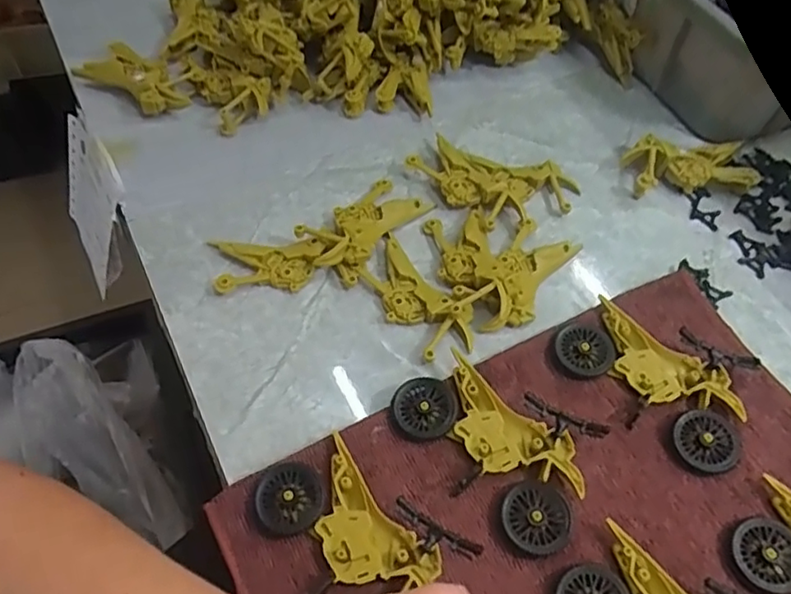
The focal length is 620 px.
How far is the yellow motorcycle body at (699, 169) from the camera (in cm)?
48.4
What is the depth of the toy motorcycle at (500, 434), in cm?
34.8
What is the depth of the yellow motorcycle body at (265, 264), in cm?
42.0
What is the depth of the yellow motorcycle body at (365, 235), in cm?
44.1
